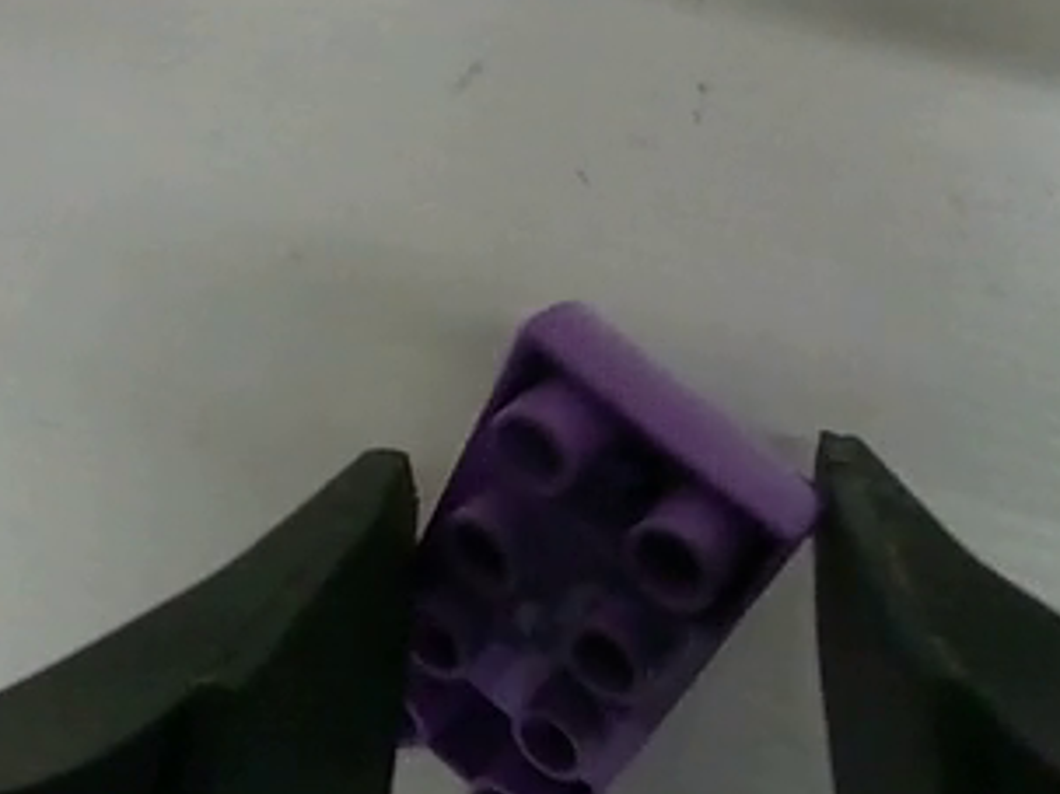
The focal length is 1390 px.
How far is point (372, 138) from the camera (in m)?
0.171
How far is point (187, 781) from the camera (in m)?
0.075
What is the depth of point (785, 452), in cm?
16.0
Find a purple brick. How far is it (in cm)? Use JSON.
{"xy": [610, 529], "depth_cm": 13.8}
